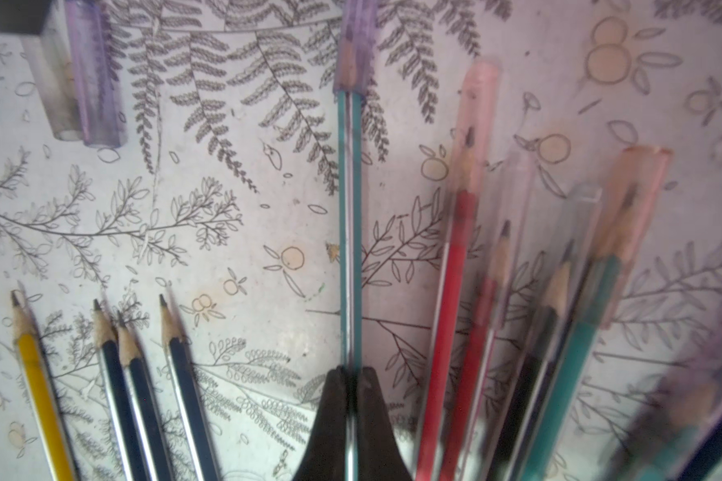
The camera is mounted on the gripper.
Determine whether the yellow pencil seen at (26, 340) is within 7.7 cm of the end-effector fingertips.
no
